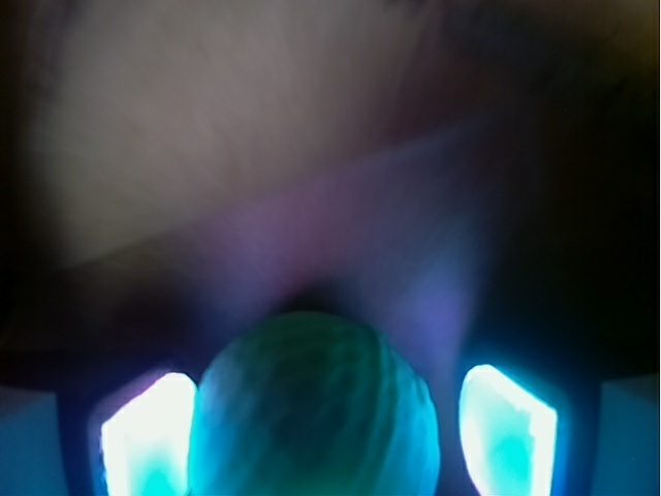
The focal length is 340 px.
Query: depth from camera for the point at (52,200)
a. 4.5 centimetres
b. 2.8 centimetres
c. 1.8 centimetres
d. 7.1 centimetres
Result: d
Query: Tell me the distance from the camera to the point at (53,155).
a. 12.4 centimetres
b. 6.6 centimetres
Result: b
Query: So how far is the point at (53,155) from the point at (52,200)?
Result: 1.0 centimetres
